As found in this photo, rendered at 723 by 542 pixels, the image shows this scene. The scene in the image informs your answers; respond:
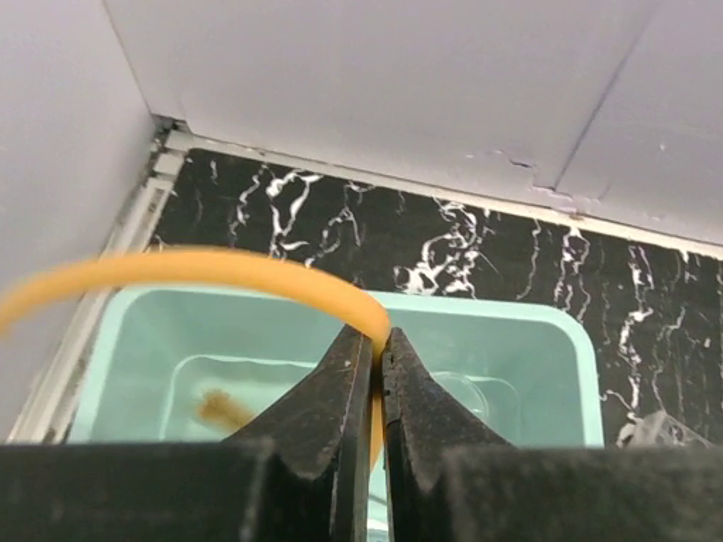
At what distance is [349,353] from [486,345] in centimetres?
29.7

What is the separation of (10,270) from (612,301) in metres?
0.49

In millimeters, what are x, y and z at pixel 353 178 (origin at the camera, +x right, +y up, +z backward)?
(-7, 88, -582)

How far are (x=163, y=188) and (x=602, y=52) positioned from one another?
1.301 ft

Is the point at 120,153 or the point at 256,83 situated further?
the point at 120,153

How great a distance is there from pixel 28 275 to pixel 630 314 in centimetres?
49.9

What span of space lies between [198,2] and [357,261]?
0.25 m

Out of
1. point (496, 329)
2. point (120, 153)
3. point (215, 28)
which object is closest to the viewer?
point (496, 329)

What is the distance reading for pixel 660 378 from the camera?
50.3 centimetres

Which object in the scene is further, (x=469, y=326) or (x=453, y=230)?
(x=453, y=230)

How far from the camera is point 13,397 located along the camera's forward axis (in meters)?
0.50

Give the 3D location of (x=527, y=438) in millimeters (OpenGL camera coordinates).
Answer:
(117, -117, -424)

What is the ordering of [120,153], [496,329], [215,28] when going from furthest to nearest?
1. [120,153]
2. [215,28]
3. [496,329]

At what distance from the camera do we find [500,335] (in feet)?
1.27

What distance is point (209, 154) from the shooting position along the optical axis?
0.59m

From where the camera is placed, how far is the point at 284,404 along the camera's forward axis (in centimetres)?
9.5

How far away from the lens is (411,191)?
0.58 meters

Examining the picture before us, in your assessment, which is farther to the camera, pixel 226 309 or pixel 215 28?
pixel 215 28

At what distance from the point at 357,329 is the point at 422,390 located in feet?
0.10

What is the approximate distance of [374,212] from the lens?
22.32 inches

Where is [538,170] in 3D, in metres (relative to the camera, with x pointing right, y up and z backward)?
(0.163, 0.093, -0.554)

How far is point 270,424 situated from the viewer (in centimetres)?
8.7

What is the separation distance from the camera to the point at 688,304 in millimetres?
534
